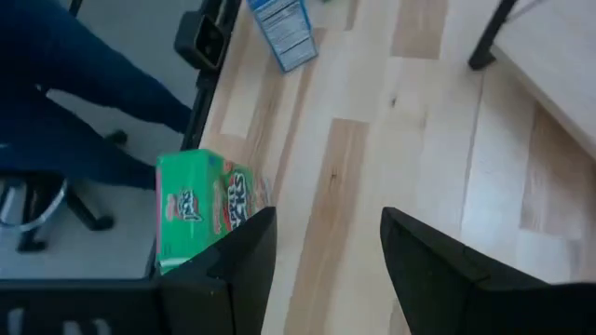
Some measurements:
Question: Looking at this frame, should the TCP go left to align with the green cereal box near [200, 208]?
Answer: yes

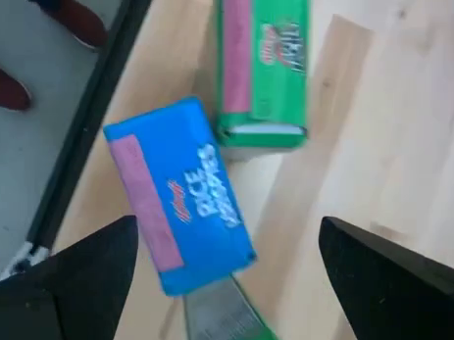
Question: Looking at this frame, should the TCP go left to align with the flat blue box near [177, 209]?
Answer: yes

